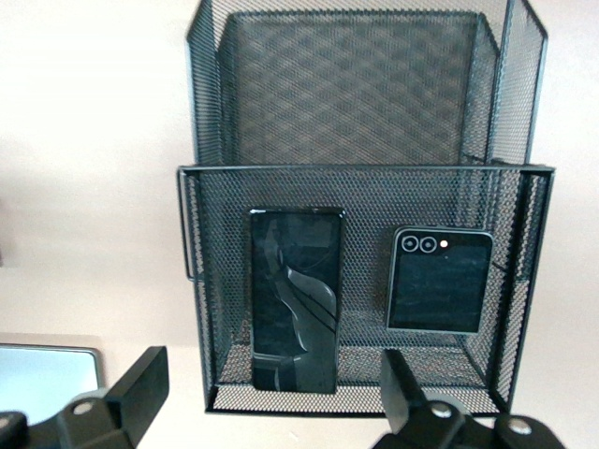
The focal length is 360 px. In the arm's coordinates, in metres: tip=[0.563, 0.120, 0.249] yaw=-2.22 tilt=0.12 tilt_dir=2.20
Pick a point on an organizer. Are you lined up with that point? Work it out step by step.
Organizer: pixel (500, 200)
Where the gripper would land: (291, 271)
Gap right in the image ≈ 0.171 m
Gap up in the image ≈ 0.047 m
Image right, in the arm's axes = (cos(yaw), sin(yaw)) = (cos(-2.22), sin(-2.22)) = (-0.605, -0.797)
Image up, in the arm's axes = (-sin(yaw), cos(yaw)) = (0.797, -0.605)
Move = gap right × image right + gap up × image up = 0.171 × (-0.605, -0.797) + 0.047 × (0.797, -0.605) = (-0.066, -0.165) m
New position = tip + move = (0.563, 0.120) + (-0.066, -0.165) = (0.497, -0.045) m
Distance to move = √((-0.066)² + (-0.165)²) = 0.178 m
Lined up (within 0.02 m)? 0.178 ≥ 0.02, so no
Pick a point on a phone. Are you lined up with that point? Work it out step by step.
Phone: pixel (440, 264)
Where the gripper would land: (291, 271)
Gap right in the image ≈ 0.111 m
Gap up in the image ≈ 0.006 m
Image right, in the arm's axes = (cos(yaw), sin(yaw)) = (cos(-2.22), sin(-2.22)) = (-0.605, -0.797)
Image up, in the arm's axes = (-sin(yaw), cos(yaw)) = (0.797, -0.605)
Move = gap right × image right + gap up × image up = 0.111 × (-0.605, -0.797) + 0.006 × (0.797, -0.605) = (-0.062, -0.092) m
New position = tip + move = (0.563, 0.120) + (-0.062, -0.092) = (0.501, 0.028) m
Distance to move = √((-0.062)² + (-0.092)²) = 0.111 m
Lined up (within 0.02 m)? 0.111 ≥ 0.02, so no
